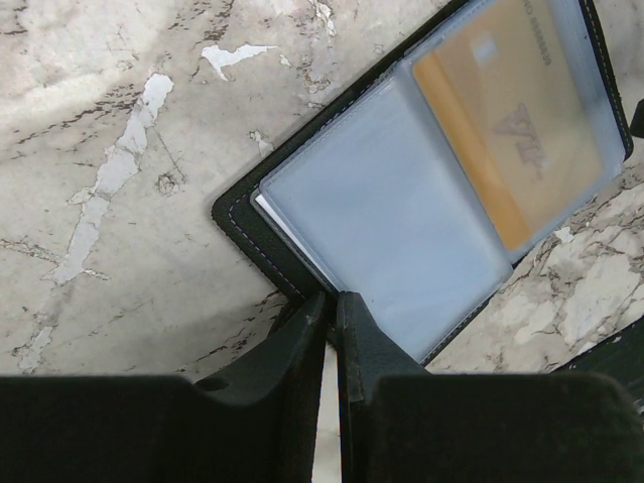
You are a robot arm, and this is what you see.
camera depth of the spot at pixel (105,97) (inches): 4.6
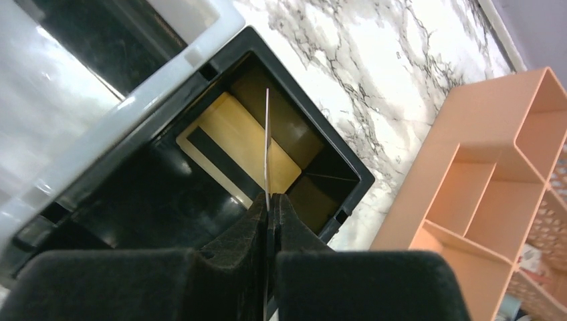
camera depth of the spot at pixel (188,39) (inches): 7.5
